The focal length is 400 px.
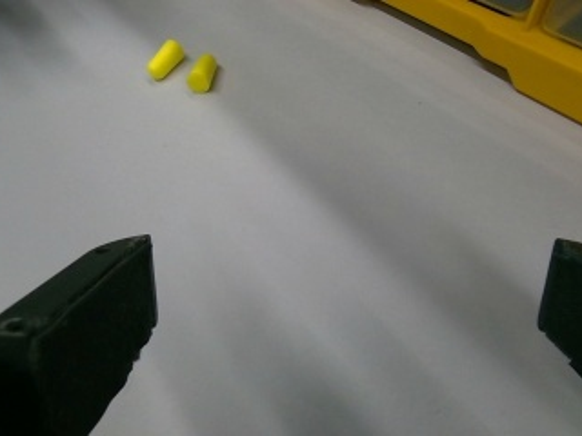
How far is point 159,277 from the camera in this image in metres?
0.158

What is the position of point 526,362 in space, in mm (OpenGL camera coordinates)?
(77, -47, -125)

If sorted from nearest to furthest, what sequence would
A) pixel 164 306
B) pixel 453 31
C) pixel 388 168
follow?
pixel 164 306 → pixel 388 168 → pixel 453 31

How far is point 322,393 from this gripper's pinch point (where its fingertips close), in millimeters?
52

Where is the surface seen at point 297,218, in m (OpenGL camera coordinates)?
(0.003, 0.000, -0.167)

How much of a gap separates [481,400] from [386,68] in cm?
17.3

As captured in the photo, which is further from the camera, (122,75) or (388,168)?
(122,75)

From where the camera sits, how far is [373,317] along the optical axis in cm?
14.0

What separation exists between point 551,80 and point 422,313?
5.20 inches

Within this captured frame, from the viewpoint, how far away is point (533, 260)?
5.71 inches

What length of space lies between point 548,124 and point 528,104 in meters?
0.016

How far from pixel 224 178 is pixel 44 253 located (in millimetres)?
82

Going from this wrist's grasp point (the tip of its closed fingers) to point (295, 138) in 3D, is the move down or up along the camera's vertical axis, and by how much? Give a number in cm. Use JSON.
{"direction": "up", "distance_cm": 4.6}

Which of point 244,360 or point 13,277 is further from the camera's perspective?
point 13,277

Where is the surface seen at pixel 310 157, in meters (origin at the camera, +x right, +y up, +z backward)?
(0.009, 0.029, -0.187)

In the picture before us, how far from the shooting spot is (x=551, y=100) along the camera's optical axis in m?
0.186

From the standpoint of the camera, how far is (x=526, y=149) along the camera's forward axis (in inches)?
6.95

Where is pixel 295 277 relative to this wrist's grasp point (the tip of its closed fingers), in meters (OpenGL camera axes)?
(-0.011, -0.016, -0.040)

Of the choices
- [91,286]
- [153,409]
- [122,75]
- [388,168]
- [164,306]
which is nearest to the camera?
[91,286]

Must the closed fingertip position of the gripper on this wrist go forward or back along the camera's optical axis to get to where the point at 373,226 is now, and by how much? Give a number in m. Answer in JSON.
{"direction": "forward", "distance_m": 0.050}

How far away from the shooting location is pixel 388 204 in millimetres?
167

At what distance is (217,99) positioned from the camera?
0.717ft

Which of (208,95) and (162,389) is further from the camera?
(208,95)

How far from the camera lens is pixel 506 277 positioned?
143 mm

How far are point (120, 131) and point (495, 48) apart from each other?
0.198 metres

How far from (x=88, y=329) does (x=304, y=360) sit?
0.082 m

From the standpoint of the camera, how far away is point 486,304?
138 mm
